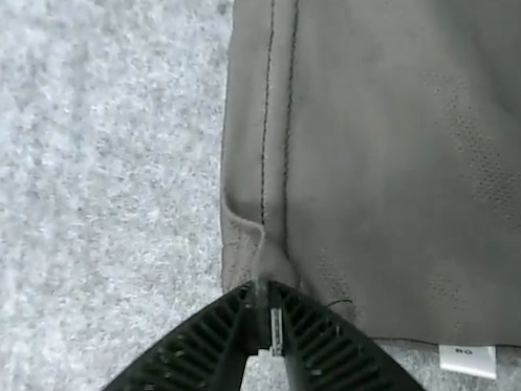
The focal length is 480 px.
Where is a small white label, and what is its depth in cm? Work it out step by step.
Position in the image: (469, 359)
Opposite edges: (439, 361), (494, 362)
Apparent size = √((494 − 439)² + (362 − 361)²) = 55 px
Actual size ≈ 1.7 cm
Depth = focal length × actual size / apparent size = 480 × 1.7 / 55 = 14.8 cm
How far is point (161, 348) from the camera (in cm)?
9.8
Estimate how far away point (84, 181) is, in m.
0.145
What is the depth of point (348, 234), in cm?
14.0
